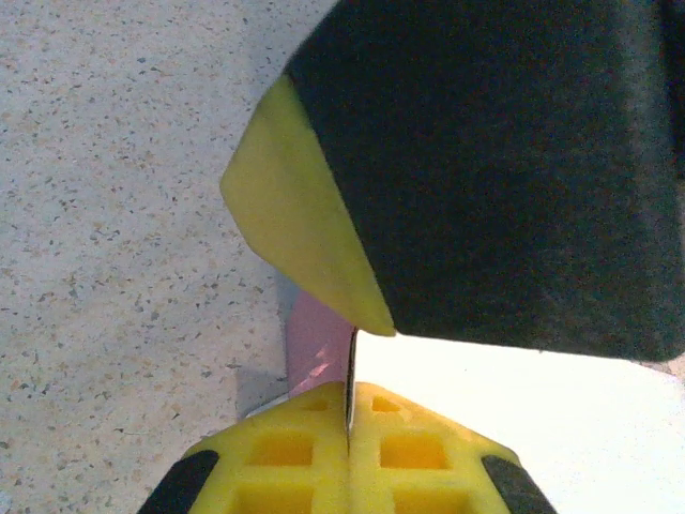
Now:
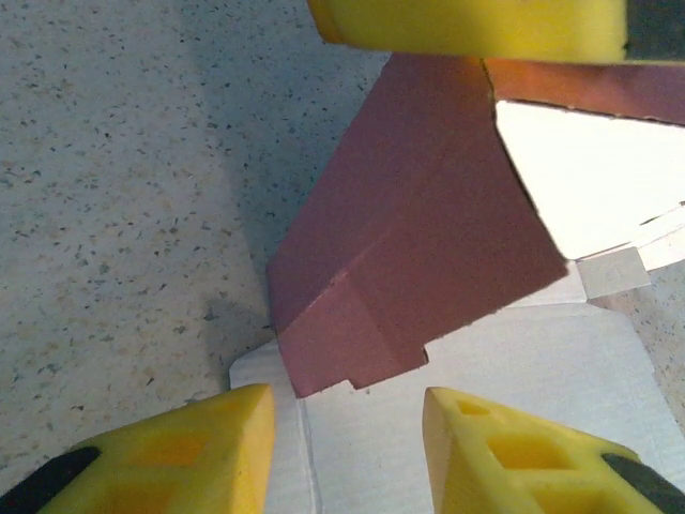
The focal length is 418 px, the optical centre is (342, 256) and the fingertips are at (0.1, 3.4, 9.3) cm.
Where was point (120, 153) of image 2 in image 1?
[182, 215]
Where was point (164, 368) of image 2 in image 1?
[188, 406]
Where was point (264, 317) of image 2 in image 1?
[280, 370]
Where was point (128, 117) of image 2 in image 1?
[192, 183]
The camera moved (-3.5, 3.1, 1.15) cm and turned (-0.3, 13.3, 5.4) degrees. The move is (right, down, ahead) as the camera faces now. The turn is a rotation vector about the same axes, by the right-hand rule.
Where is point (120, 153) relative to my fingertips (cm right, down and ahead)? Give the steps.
Same point in image 1: (182, 215)
Lens distortion: small
With the camera's turn undone = (182, 215) rotated by (0.3, -13.3, -5.4) degrees = (54, 230)
Parallax in y = 230 - 153 = 77 px
Pixels from centre = 230 - 256 = -26 px
Depth = (focal length * move down - pixels from centre * move ahead) / parallax = (418 * 3.1 - (-26) * 1.15) / 77 = (1295.8 - (-29.9)) / 77 = 1325.7 / 77 = 17.2 cm
Right of the camera = (x - centre x) * depth / focal length = (120 - 342) * 17.2 / 418 = -9.1 cm
Down from the camera = (y - centre y) * depth / focal length = (153 - 256) * 17.2 / 418 = -4.2 cm
From the fingertips = (right, down, depth) - fingertips = (-9.1, -4.2, 17.2) - (0.1, 3.4, 9.3) = (-9.2, -7.6, 7.9) cm
Between the fingers? no
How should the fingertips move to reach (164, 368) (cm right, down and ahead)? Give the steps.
Same point in image 1: (188, 406)
Lens distortion: small
With the camera's turn undone = (188, 406) rotated by (0.3, -13.3, -5.4) degrees = (83, 442)
Parallax in x = 83 - 164 = -81 px
Pixels from centre = 83 - 342 = -259 px
Depth = (focal length * move right - pixels from centre * move ahead) / parallax = (418 * (-3.5) - (-259) * 1.15) / (-81) = (-1463 - (-297.85)) / (-81) = -1165.15 / (-81) = 14.4 cm
Right of the camera = (x - centre x) * depth / focal length = (164 - 342) * 14.4 / 418 = -6.1 cm
Down from the camera = (y - centre y) * depth / focal length = (368 - 256) * 14.4 / 418 = 3.9 cm
From the fingertips = (right, down, depth) - fingertips = (-6.1, 3.9, 14.4) - (0.1, 3.4, 9.3) = (-6.2, 0.5, 5.1) cm
Between the fingers? no
